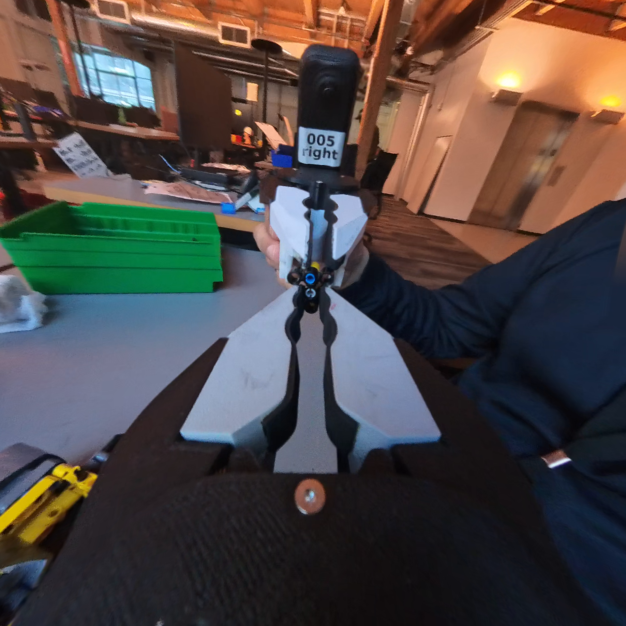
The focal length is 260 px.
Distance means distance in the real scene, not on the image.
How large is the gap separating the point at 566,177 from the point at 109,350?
6.72m

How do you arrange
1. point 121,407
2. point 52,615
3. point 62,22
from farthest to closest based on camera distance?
point 62,22, point 121,407, point 52,615

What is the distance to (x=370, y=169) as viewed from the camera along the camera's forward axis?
257.5 centimetres

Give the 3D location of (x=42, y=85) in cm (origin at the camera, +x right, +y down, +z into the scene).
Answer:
(-456.0, -384.0, 442.8)

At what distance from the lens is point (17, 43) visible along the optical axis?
4220 mm

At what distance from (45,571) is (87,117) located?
4.53 meters

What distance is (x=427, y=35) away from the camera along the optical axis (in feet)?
14.81

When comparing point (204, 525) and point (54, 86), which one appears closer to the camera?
point (204, 525)

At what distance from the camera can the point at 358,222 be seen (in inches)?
6.54

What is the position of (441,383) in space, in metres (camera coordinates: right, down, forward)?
(0.038, 0.021, 0.078)

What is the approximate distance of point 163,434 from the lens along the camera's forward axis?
6.4 centimetres

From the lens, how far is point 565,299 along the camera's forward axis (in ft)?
0.85

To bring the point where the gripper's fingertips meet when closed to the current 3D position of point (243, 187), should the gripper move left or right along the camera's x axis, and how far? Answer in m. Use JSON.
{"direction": "left", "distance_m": 0.219}

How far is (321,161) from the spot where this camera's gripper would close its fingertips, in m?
0.15

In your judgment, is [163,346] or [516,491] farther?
[163,346]

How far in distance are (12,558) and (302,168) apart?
309mm

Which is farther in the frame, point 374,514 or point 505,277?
point 505,277

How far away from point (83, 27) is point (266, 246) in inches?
306.33

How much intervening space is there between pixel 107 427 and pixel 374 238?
12.173 feet

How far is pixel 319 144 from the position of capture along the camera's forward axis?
0.23 meters

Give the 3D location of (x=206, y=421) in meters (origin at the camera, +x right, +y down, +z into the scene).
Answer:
(-0.027, 0.028, 0.067)

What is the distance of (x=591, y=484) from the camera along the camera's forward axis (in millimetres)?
188

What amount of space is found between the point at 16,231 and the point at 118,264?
0.14m

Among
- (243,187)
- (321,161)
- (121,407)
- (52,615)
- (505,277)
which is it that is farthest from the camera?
(243,187)

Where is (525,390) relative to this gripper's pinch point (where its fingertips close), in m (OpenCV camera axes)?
(0.212, 0.092, 0.109)

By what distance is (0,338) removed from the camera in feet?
1.08

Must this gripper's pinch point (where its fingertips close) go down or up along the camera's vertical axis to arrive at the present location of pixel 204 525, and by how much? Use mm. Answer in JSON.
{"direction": "down", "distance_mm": 52}
